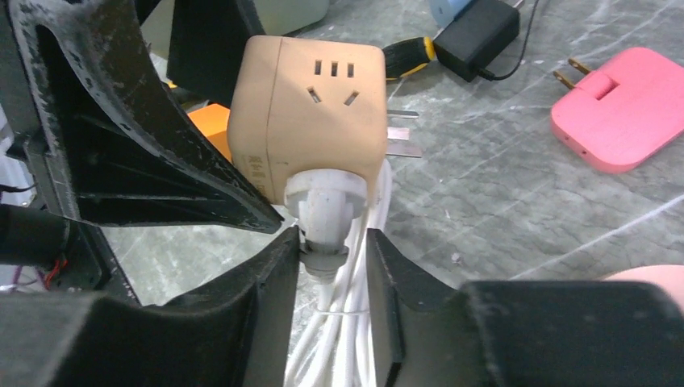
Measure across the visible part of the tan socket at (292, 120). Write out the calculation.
Real size ≈ 5.5 cm
Opposite edges: (231, 117), (386, 126)
Size in pixels = √((386 − 231)² + (126 − 117)²) = 155 px
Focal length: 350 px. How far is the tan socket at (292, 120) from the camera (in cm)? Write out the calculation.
Distance from the camera = focal length × real size / size in pixels = 350 × 5.5 / 155 = 12.4 cm
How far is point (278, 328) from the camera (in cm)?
10.5
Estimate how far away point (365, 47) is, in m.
0.140
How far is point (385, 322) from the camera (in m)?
0.089
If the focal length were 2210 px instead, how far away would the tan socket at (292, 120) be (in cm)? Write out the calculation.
Distance from the camera = focal length × real size / size in pixels = 2210 × 5.5 / 155 = 78.4 cm
